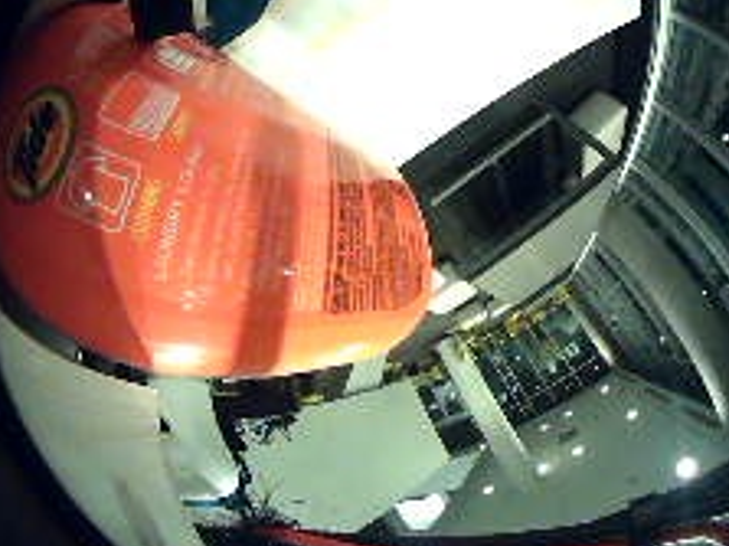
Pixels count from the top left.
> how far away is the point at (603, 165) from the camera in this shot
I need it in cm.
70.7
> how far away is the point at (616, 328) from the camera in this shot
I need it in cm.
326.9
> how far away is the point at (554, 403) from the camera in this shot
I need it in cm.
411.8
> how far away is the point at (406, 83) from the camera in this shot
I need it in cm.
26.8
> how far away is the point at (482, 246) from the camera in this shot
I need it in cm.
210.0
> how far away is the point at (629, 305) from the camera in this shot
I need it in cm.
296.0
